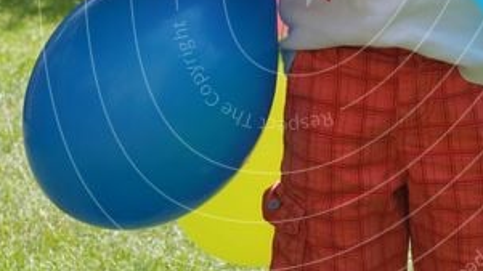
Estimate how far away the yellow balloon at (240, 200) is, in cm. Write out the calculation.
Edges: (284, 76), (182, 232)
Actual size ≈ 30.7 cm
Size in the image = sqrt((284 - 182)^2 + (232 - 76)^2) = 186 px
Focal length ≈ 1520 px
Depth = focal length * actual size / size in the image = 1520 * 30.7 / 186 = 250.9 cm
